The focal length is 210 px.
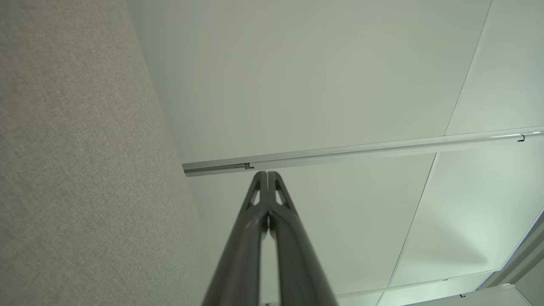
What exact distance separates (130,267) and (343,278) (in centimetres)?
128.6

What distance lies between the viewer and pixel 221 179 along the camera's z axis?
808mm

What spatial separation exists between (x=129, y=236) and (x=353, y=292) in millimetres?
1496

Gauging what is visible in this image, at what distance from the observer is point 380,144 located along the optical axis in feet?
2.607

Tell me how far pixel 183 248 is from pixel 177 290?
6.8cm

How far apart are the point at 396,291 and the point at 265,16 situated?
179.2 centimetres

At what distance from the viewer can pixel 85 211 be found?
17.5cm

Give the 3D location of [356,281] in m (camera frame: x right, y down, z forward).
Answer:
(0.512, 0.752, 1.257)

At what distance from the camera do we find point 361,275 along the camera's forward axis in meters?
1.230

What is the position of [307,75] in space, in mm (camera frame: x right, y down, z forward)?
(106, -259, 642)

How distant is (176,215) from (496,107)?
1.130 meters

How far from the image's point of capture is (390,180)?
0.896m

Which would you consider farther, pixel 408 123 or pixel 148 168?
pixel 408 123

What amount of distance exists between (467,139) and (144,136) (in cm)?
110.3

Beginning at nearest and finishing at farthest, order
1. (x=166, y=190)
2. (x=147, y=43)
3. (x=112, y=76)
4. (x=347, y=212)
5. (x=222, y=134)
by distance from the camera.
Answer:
(x=112, y=76) < (x=166, y=190) < (x=147, y=43) < (x=222, y=134) < (x=347, y=212)

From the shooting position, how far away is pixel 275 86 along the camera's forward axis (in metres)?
0.649

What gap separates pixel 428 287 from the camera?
4.706ft

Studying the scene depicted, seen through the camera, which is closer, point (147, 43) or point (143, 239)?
point (143, 239)

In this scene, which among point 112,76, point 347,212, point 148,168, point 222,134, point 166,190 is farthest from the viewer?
point 347,212

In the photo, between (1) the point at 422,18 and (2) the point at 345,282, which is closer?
(1) the point at 422,18

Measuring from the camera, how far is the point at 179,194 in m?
0.389

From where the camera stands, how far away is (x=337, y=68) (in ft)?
2.096

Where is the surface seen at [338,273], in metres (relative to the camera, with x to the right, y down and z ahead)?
(0.378, 0.656, 1.185)
